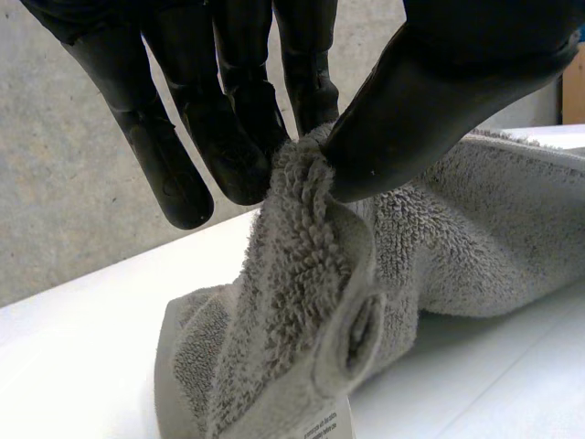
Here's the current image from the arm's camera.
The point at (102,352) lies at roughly 40.3 centimetres from the camera.
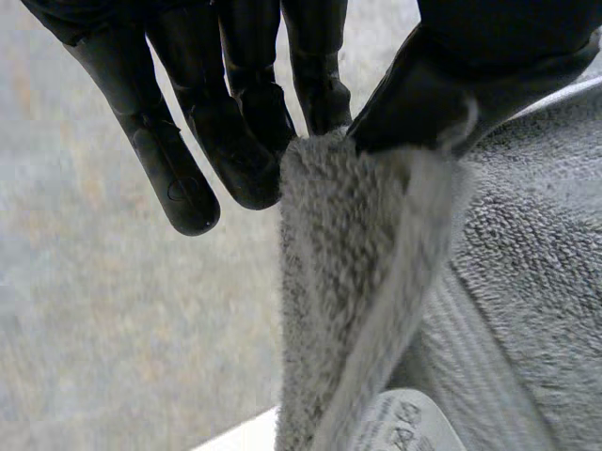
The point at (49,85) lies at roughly 53.4 centimetres from the camera.
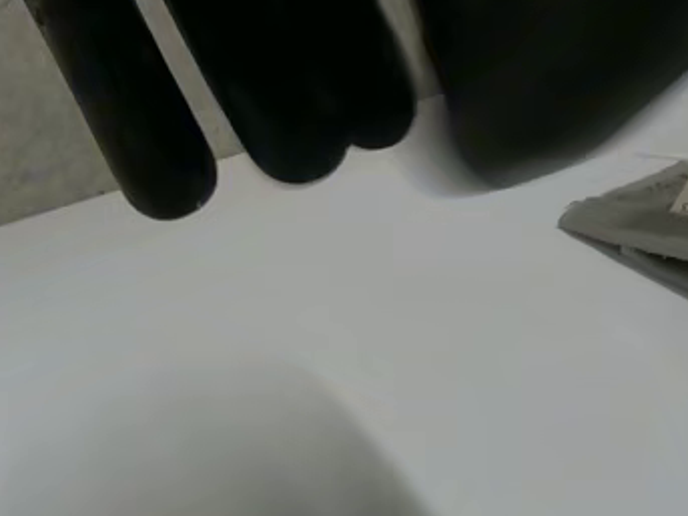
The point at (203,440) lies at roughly 33.2 centimetres from the camera.
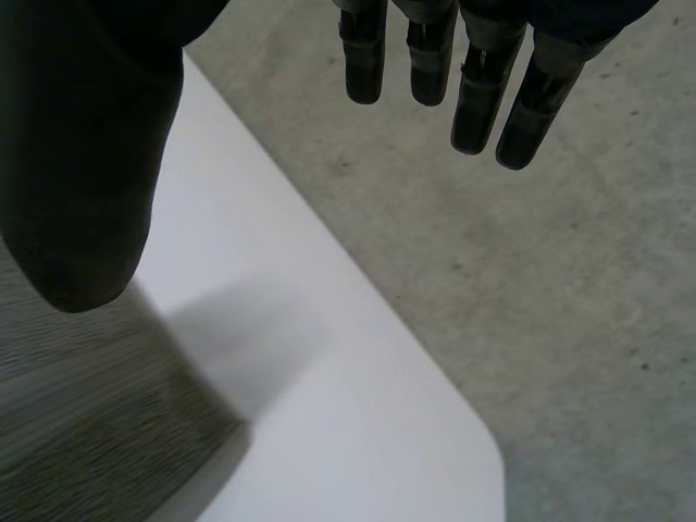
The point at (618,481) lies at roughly 55.1 centimetres from the camera.
